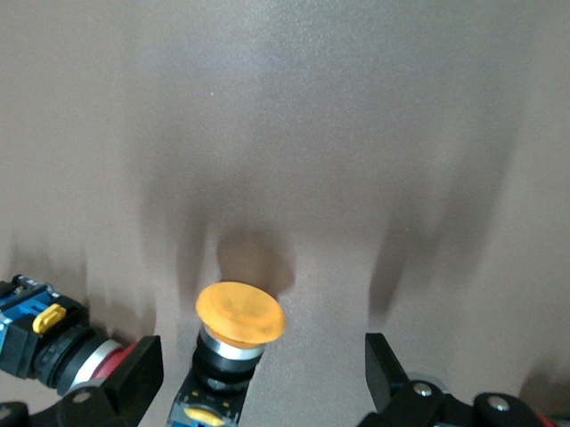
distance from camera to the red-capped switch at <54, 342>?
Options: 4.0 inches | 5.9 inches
5.9 inches
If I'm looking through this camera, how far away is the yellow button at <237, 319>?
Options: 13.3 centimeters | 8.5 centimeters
13.3 centimeters
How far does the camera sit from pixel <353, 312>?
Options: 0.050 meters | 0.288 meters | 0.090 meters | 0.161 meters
0.161 meters
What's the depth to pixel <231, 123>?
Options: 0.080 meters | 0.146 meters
0.146 meters
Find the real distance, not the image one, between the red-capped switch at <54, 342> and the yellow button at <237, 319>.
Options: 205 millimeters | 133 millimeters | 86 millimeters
86 millimeters
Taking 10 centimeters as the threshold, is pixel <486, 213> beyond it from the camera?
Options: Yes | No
Yes
